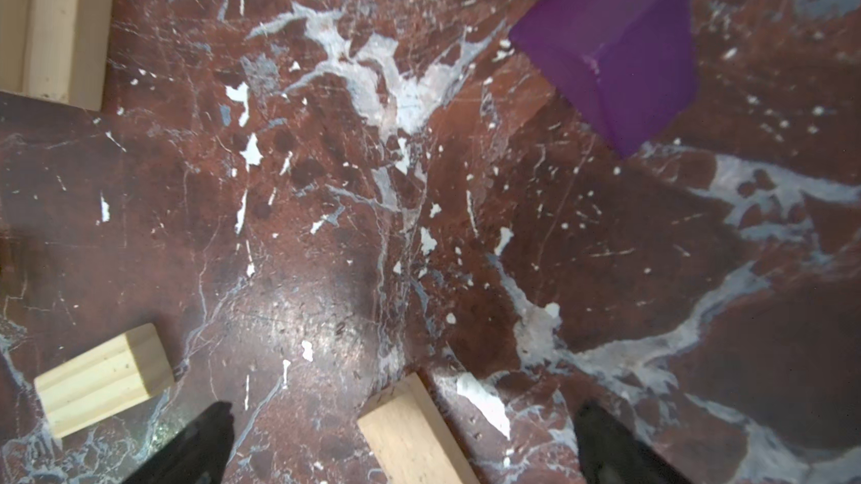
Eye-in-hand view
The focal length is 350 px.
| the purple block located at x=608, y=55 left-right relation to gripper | right |
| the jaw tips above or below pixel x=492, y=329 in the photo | below |
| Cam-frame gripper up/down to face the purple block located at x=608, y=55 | up |
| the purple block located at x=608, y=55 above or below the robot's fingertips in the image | above |
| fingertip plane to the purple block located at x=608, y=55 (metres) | 0.04 |
